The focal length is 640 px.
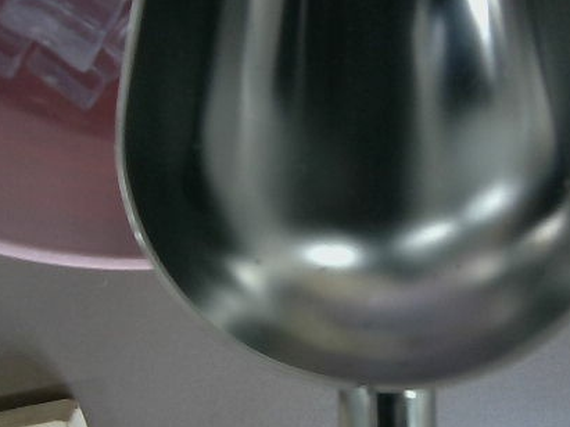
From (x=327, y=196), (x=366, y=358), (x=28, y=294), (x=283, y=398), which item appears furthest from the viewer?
(x=283, y=398)

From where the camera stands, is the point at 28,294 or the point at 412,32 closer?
the point at 412,32

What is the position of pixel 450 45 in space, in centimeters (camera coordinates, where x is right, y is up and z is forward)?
(3.5, 3.6, 13.8)

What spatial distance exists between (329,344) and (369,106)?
51 millimetres

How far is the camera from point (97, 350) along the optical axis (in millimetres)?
262

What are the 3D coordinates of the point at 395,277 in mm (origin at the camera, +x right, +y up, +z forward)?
(23, -13, 129)

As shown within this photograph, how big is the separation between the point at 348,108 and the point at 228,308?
0.05 m

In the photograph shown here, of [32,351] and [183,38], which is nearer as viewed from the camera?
[183,38]

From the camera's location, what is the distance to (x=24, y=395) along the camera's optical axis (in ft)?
0.88

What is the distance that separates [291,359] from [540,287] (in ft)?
0.18

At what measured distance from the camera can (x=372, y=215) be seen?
0.13 metres

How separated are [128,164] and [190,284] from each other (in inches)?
1.01

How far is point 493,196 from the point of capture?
0.14 meters

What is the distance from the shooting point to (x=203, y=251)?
130 mm

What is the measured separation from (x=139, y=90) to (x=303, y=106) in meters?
0.03

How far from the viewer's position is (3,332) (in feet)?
0.84

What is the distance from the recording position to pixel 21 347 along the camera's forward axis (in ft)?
0.85

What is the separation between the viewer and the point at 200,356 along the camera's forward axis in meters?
0.27

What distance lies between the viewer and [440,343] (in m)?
0.12

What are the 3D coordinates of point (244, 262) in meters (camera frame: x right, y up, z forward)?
(-0.008, -0.010, 0.132)

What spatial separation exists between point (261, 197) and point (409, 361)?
4.6 centimetres

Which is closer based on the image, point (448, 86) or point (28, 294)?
point (448, 86)

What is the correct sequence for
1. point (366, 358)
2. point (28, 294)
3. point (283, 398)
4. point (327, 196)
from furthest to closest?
point (283, 398) → point (28, 294) → point (327, 196) → point (366, 358)
